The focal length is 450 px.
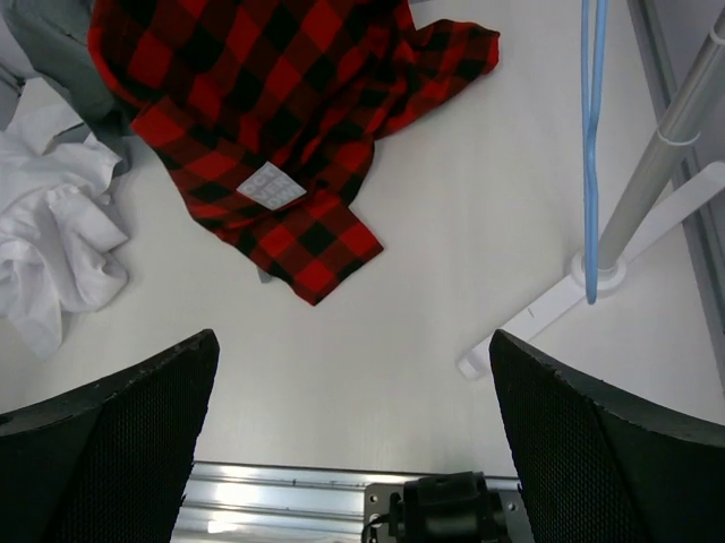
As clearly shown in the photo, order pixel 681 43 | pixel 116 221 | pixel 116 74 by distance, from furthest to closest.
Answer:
pixel 116 221, pixel 681 43, pixel 116 74

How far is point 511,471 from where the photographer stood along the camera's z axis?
458 millimetres

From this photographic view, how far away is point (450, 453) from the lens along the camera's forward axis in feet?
1.56

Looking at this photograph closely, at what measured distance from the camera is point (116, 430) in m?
0.09

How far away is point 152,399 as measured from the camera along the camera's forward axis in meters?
0.10

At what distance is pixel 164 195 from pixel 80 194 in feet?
0.38

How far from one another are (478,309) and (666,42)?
45.3 centimetres

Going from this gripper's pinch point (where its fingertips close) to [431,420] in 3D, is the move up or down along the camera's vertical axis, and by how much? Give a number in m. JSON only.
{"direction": "down", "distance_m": 0.141}

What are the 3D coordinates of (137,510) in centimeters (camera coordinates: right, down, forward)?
(-4.8, 5.1, 9.5)

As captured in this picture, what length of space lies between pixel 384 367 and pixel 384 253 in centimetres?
14.5

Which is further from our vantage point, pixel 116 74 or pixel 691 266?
pixel 691 266

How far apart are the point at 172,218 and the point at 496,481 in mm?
572

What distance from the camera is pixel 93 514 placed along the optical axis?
0.08 m

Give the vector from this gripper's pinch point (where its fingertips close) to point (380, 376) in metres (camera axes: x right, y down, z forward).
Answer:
(0.025, 0.099, 0.374)

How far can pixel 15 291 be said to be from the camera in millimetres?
654

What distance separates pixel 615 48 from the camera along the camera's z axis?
23.88 inches

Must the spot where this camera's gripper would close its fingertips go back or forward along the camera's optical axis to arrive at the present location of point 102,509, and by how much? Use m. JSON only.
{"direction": "back", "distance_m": 0.067}

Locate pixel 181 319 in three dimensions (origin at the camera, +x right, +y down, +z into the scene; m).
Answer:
(-0.251, 0.062, 0.614)

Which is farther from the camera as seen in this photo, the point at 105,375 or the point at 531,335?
the point at 105,375

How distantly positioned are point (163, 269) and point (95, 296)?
0.10m

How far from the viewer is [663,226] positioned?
0.49 metres

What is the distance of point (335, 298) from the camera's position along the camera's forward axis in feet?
1.87

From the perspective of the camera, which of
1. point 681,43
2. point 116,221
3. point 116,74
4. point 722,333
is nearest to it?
point 116,74

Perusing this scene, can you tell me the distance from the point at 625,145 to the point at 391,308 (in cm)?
36.0

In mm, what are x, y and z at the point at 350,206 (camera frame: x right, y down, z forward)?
(-16, -95, 611)

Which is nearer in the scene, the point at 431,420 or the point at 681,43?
the point at 431,420

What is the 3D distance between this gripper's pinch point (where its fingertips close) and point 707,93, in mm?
234
